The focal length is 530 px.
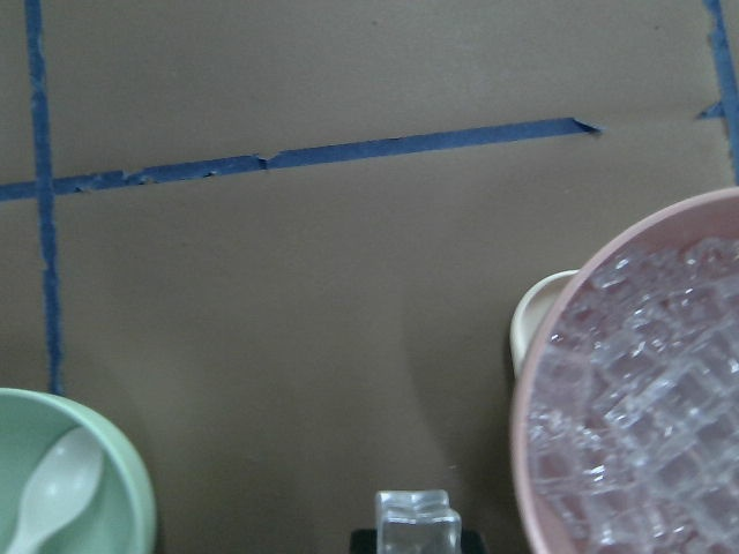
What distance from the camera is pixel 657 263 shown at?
0.24 m

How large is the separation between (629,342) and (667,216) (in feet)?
0.22

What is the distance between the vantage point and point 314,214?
306 mm

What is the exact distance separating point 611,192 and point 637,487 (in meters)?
0.16

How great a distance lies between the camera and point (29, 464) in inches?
11.48

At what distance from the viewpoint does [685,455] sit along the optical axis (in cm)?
23.4

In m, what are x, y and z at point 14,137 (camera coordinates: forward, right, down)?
(0.316, -0.212, -0.082)

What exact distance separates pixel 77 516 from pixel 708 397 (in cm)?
32.0

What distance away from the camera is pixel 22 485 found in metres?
0.29

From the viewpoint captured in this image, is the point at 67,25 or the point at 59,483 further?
the point at 67,25

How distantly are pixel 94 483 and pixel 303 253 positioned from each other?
16.7cm

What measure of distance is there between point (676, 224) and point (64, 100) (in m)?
0.33

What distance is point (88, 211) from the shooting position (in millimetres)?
311

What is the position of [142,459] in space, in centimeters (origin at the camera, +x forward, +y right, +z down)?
(29.8, -12.7, 10.3)

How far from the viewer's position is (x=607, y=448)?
23.7 centimetres

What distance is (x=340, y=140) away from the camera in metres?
0.31

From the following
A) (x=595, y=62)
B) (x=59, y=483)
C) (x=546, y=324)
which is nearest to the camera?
(x=546, y=324)

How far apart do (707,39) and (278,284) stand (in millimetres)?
285

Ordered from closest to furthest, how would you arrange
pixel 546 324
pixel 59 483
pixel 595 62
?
pixel 546 324, pixel 59 483, pixel 595 62

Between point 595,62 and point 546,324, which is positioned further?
point 595,62

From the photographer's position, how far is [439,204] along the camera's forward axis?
0.999 ft

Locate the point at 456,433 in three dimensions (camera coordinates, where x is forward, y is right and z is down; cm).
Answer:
(29.3, 4.7, 8.7)

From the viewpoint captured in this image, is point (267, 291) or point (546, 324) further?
point (267, 291)
